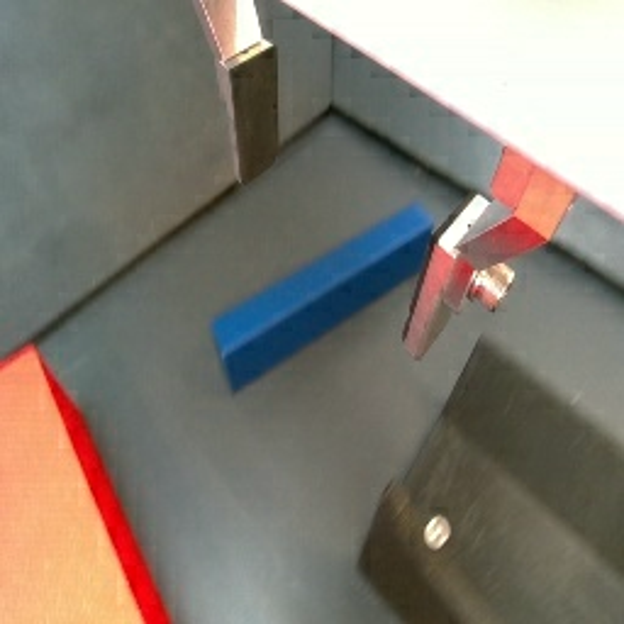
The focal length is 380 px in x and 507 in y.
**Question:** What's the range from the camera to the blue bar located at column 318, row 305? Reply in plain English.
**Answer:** The camera depth at the blue bar located at column 318, row 305 is 227 mm.

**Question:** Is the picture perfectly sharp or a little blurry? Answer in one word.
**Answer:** Blurry

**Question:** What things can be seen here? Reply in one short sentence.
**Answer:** There is a blue bar, a red and orange object, a dark bracket-like piece with a screw, and two metal gripper fingers.

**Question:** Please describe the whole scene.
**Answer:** A gripper with two metal fingers is over a grey surface with upright grey walls at the back. A blue bar lies on the surface between the fingers, with a red and orange object at the lower left and a dark bracket-like piece at the lower right. A bright white area fills the upper right corner.

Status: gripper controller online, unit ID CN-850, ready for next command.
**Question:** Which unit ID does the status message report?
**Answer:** Unit ID CN-850

